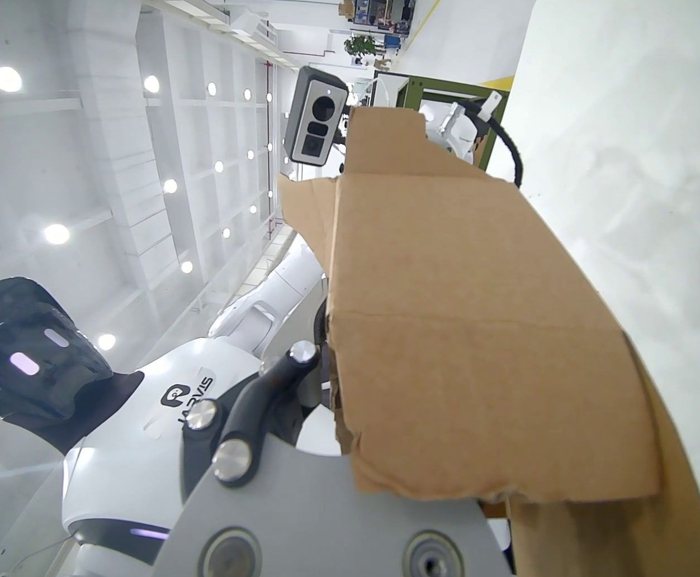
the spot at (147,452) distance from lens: 0.286 metres
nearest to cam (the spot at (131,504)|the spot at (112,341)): the spot at (131,504)
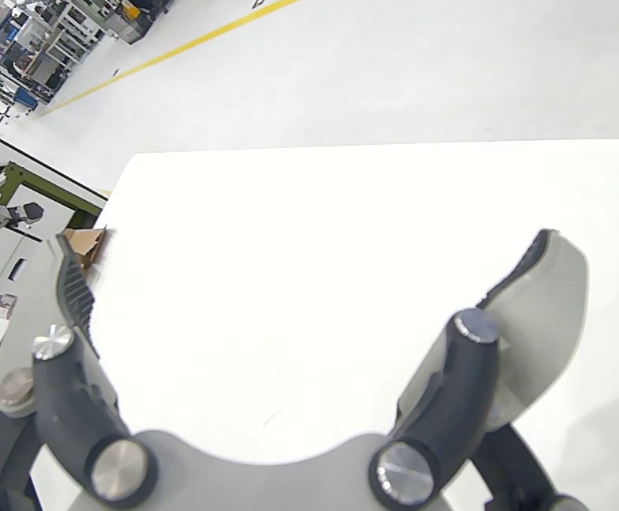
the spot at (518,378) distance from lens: 0.081 metres
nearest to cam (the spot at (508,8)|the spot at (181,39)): the spot at (508,8)
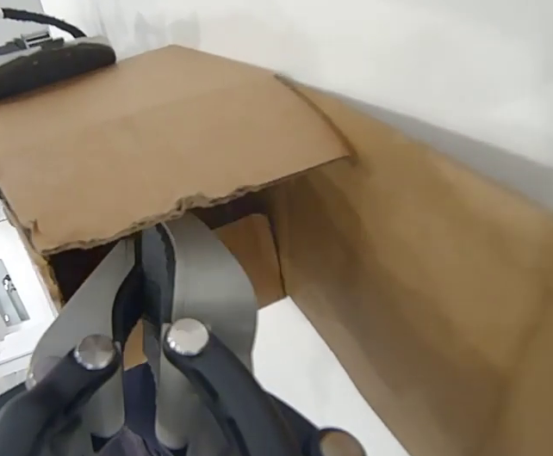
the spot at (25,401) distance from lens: 0.063 metres
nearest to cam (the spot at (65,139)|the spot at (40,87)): the spot at (65,139)
